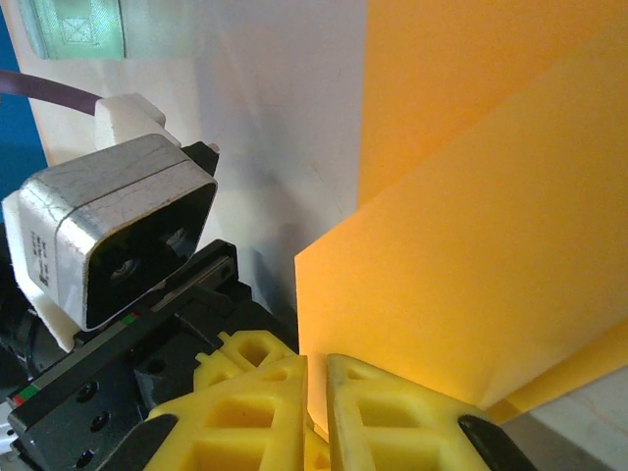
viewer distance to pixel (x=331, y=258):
8.7 centimeters
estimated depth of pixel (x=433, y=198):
6.7 centimeters
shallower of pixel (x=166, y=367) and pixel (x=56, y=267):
pixel (x=56, y=267)
